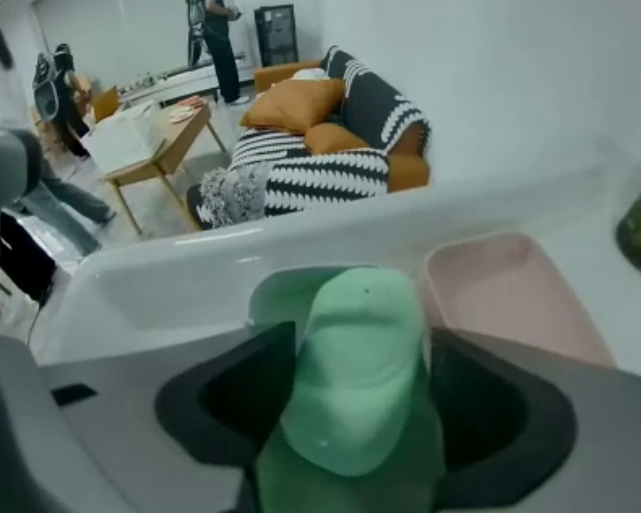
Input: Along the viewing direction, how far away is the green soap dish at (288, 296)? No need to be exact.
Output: 12 centimeters.
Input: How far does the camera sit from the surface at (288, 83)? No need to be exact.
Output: 107 centimeters.
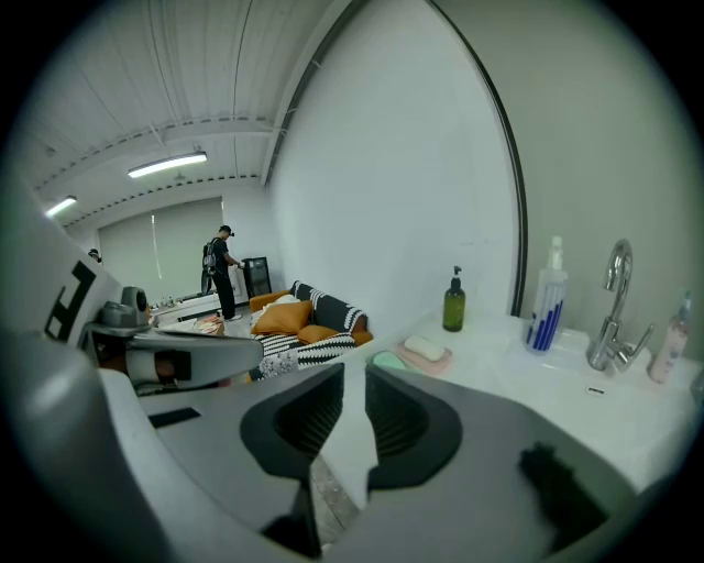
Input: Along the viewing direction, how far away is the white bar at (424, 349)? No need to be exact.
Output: 35 centimeters.
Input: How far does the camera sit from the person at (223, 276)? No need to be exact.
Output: 227 centimeters.
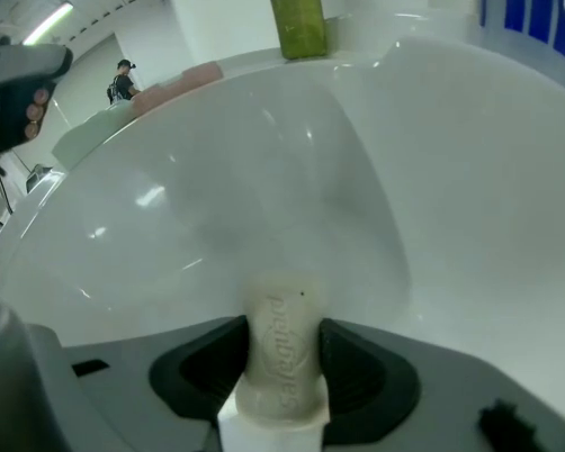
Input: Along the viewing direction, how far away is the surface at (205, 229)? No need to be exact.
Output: 13 centimeters.
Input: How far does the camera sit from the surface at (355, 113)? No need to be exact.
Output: 10 centimeters.
